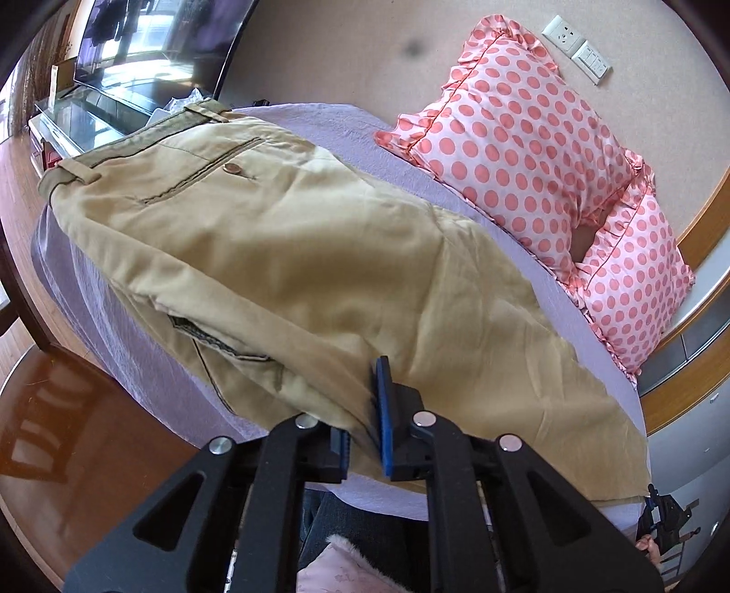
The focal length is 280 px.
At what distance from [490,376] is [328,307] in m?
0.134

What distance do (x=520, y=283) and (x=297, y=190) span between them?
24.1 cm

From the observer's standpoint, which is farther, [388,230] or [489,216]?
[489,216]

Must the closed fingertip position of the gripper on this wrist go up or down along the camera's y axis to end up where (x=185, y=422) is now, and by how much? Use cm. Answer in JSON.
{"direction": "down", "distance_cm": 7.5}

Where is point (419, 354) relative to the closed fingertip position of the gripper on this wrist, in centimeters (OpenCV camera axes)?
(3.0, -0.5, 1.7)

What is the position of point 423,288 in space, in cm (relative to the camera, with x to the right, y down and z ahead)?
(3.8, -0.6, 17.7)

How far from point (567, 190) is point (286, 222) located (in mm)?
558

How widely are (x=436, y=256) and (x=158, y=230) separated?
0.177 metres

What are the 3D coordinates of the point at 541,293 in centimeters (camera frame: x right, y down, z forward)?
(27.1, -0.8, 36.8)

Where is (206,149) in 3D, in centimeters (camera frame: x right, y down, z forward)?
(-10.6, -10.0, 14.7)

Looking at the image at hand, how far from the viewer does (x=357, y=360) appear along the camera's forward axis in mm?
110

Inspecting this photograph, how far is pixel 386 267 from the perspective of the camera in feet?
0.515

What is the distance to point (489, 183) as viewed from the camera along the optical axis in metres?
0.394

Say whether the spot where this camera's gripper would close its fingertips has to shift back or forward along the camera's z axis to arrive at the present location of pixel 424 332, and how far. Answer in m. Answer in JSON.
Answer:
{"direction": "forward", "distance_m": 0.029}

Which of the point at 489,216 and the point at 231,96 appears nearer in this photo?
the point at 489,216

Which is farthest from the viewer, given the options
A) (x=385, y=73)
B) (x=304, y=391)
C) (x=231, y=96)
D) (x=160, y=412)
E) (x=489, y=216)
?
(x=231, y=96)

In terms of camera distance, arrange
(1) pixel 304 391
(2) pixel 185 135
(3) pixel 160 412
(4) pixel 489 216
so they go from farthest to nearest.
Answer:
(4) pixel 489 216, (3) pixel 160 412, (2) pixel 185 135, (1) pixel 304 391

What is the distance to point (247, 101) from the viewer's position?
0.591 metres

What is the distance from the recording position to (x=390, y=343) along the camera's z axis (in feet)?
0.459

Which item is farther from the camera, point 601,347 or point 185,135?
point 601,347

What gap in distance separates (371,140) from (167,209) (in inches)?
13.48

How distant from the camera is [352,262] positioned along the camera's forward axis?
0.467 ft

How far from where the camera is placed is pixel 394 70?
47.0 cm

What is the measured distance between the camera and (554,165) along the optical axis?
0.394 m

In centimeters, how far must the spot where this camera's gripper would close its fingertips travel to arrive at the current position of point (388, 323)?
2.9

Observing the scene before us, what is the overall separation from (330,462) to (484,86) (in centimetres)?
56.8

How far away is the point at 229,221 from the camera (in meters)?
0.119
